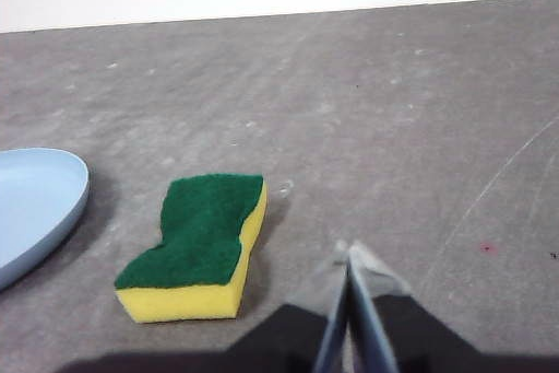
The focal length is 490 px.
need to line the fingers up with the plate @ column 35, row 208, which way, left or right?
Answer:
Left.
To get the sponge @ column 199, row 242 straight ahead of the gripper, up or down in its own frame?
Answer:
Down.
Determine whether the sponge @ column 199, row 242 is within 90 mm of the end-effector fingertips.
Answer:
Nope.
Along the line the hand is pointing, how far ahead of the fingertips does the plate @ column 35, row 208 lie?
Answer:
244 mm.
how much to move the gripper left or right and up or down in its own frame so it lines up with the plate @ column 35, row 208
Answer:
Left by 253 mm, then down by 107 mm.
